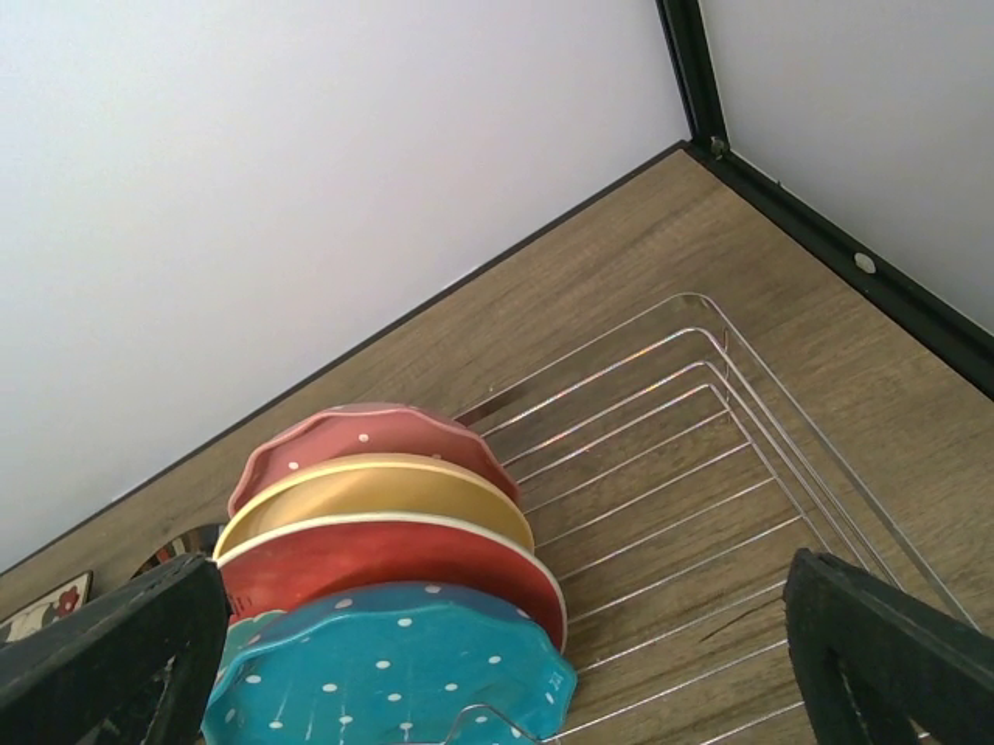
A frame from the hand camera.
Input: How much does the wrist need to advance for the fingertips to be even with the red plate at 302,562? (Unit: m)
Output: 0.161 meters
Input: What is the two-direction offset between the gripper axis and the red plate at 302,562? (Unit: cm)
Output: left: 10.0 centimeters, then down: 14.3 centimeters
